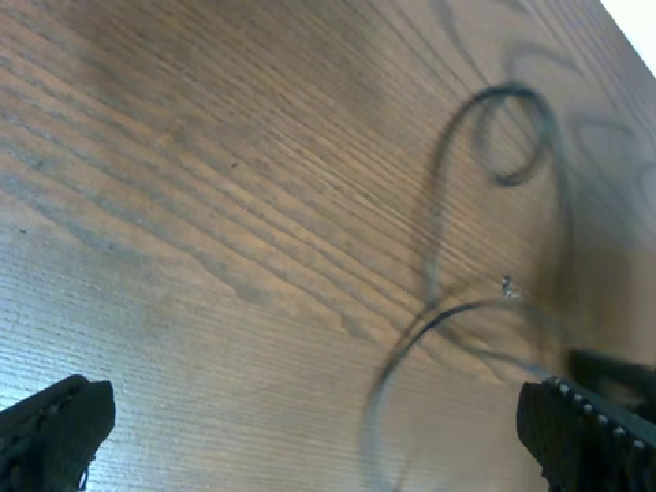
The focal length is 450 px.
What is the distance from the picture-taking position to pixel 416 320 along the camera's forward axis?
34.4 centimetres

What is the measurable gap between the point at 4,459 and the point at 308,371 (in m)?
0.242

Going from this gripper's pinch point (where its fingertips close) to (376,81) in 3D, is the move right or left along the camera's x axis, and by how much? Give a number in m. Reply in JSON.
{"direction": "right", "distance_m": 0.035}

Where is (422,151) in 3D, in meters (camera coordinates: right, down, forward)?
(0.068, -0.068, 0.321)

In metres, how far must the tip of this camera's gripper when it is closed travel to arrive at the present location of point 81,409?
0.047

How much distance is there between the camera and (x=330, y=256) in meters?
0.294

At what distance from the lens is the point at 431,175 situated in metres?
0.329

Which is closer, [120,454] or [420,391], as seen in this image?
[120,454]

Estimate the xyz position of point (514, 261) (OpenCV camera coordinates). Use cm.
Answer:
(16.4, 1.4, 39.3)

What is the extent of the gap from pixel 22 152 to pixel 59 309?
7.7 centimetres

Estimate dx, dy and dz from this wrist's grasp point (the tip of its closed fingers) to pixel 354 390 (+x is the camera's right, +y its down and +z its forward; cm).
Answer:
(2.2, 7.1, 22.8)

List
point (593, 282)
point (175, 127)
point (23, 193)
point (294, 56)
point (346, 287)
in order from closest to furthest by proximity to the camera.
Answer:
point (23, 193), point (175, 127), point (294, 56), point (346, 287), point (593, 282)

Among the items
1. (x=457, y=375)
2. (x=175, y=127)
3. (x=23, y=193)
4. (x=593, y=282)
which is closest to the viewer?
(x=23, y=193)

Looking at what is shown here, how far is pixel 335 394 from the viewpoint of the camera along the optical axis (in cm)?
31.5

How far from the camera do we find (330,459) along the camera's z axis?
32.1cm

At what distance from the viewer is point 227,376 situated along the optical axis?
27.0 centimetres

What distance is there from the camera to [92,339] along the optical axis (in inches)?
8.96

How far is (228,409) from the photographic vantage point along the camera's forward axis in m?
0.274

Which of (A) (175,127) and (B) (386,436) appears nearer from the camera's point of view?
(A) (175,127)

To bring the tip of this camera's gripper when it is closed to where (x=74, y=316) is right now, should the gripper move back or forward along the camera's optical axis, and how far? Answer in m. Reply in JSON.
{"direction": "forward", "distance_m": 0.126}

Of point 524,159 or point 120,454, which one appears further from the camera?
point 524,159

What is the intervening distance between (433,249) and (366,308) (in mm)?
72

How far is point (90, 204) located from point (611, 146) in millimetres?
466

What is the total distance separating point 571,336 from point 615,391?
170mm

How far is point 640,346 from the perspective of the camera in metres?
0.542

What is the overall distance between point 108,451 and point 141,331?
0.229 ft

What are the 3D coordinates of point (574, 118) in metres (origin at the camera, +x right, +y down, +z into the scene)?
(0.224, -0.116, 0.406)
